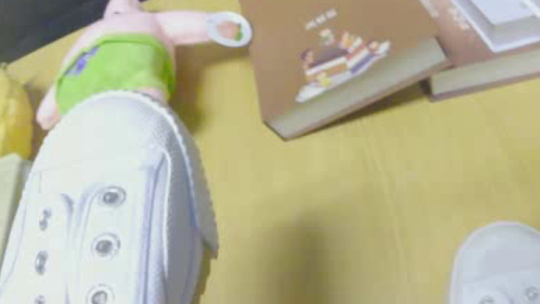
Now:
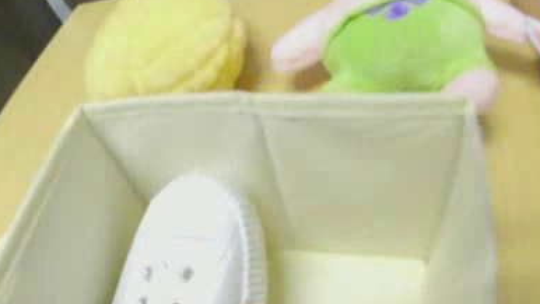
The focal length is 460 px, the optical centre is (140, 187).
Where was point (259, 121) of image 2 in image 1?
out of view
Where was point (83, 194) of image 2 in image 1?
out of view
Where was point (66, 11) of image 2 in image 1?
out of view
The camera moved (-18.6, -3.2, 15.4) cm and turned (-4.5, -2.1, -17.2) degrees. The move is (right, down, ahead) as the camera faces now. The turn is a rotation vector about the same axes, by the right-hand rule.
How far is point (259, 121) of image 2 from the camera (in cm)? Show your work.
Same point in image 1: out of view, so can't triangulate
Depth by eye ≈ 21.1 cm
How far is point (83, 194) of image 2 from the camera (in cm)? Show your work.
Same point in image 1: out of view, so can't triangulate
Depth by eye ≈ 26.4 cm
